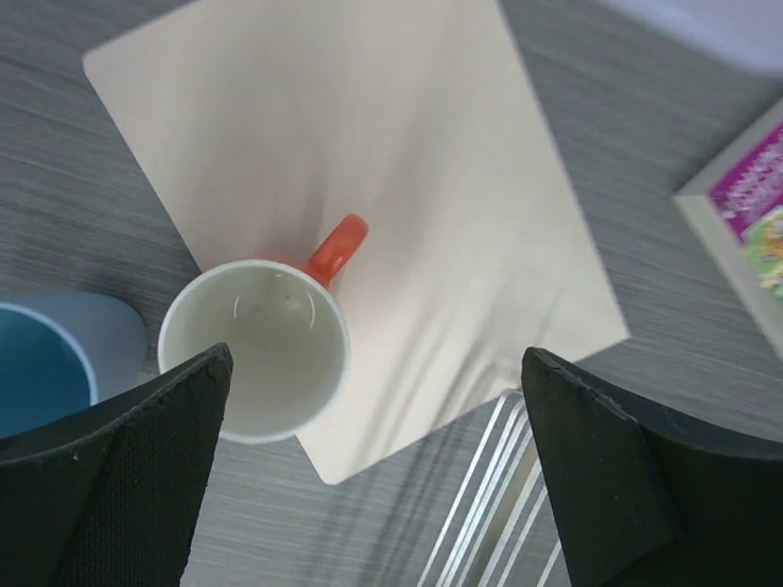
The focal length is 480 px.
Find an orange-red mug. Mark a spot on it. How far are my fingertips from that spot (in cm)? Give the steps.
Where the fingertips would meet: at (381, 355), depth ~ 14.9 cm
Orange-red mug: at (257, 349), depth ~ 30.3 cm
Ahead = object depth - fingertip depth = 30.3 - 14.9 = 15.4 cm
Right of the fingertips ~ -8.2 cm
Down from the fingertips ~ 1.5 cm
Straight-line distance = sqrt(ahead**2 + right**2 + down**2) = sqrt(15.4**2 + (-8.2)**2 + 1.5**2) = 17.5 cm
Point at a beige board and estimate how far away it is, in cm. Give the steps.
Location: (367, 184)
Edges: (216, 266), (539, 104)
Size in pixels = sqrt((539 - 216)**2 + (266 - 104)**2) = 361 px
Actual size ~ 22.5 cm
Distance = focal length * actual size / size in pixels = 480 * 22.5 / 361 = 29.9 cm
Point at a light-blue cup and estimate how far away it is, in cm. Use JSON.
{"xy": [43, 367], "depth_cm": 27.0}
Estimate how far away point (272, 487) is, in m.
0.327
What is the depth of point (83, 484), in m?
0.073
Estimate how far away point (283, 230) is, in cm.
29.9
